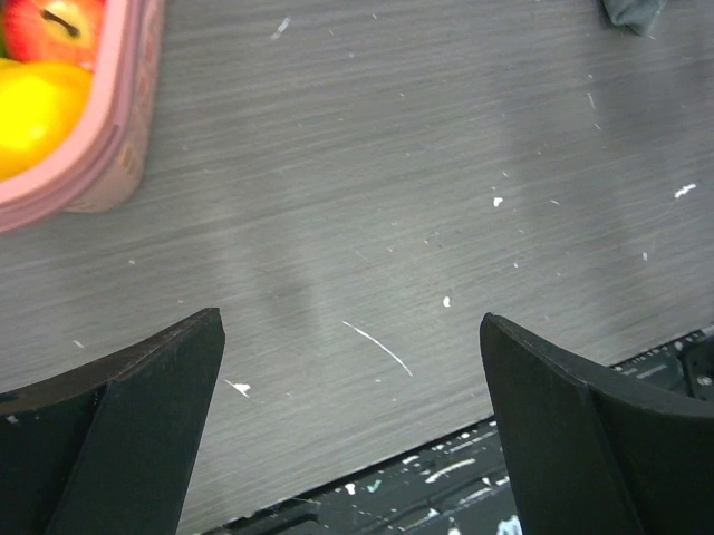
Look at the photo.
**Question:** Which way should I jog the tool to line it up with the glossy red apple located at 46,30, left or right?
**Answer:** left

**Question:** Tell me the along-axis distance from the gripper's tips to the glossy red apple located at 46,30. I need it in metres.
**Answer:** 0.175

